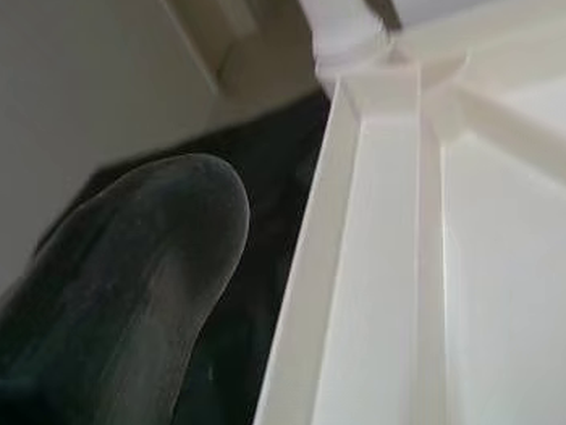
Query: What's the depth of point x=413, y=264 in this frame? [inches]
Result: about 9.7 in
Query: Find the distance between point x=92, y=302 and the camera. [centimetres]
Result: about 6.7 cm
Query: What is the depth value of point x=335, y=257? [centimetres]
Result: about 26.8 cm
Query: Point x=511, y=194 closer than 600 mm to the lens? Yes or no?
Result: yes
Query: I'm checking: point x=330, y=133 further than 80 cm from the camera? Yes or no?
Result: no
